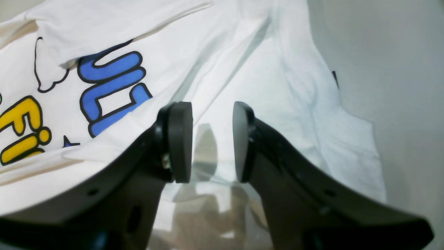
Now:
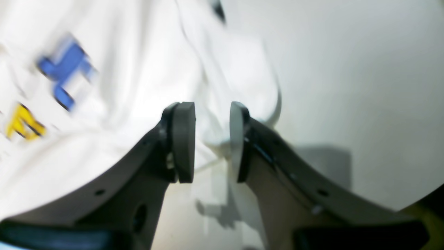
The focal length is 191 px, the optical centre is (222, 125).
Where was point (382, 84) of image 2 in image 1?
out of view
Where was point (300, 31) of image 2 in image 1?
out of view
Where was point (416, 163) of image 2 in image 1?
out of view
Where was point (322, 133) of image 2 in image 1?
out of view
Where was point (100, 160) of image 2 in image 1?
out of view
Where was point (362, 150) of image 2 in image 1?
out of view
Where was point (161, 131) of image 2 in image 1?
on the gripper
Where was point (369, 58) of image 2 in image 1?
out of view
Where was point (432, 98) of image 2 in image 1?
out of view
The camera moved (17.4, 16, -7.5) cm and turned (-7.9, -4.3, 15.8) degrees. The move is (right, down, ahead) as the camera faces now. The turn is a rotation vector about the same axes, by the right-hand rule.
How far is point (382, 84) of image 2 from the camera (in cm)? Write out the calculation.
Match in image 1: out of view, so can't triangulate
Estimated depth ≈ 15.7 cm
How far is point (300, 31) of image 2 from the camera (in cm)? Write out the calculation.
Match in image 1: out of view, so can't triangulate
Estimated depth ≈ 16.9 cm
